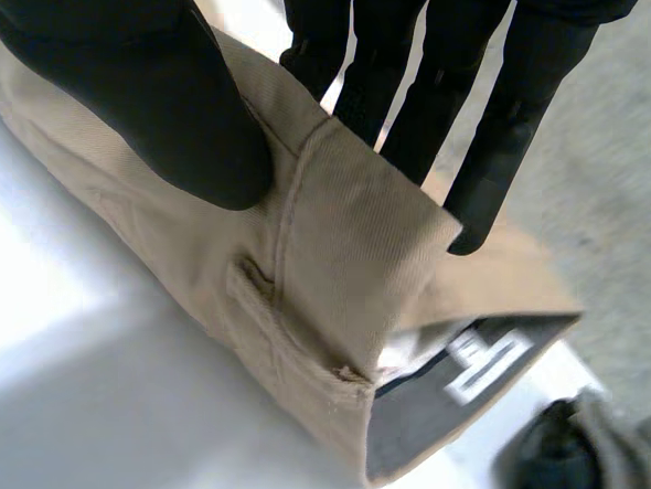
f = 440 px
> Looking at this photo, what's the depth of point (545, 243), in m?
0.591
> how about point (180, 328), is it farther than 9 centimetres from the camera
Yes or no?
yes
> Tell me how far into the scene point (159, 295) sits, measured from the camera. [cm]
20.4
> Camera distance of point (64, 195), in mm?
199
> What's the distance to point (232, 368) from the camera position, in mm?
208
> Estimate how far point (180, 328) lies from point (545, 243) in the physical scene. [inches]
21.2
